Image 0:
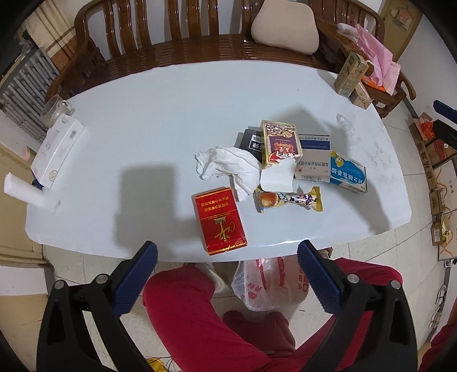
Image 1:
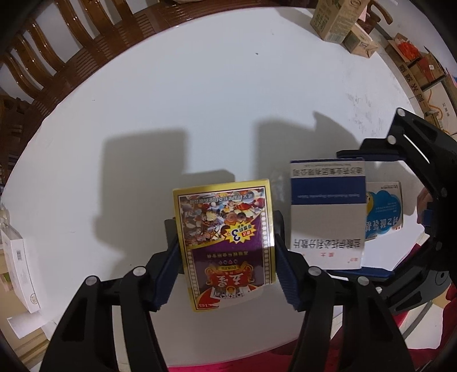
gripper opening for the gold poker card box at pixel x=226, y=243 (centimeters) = 5.5
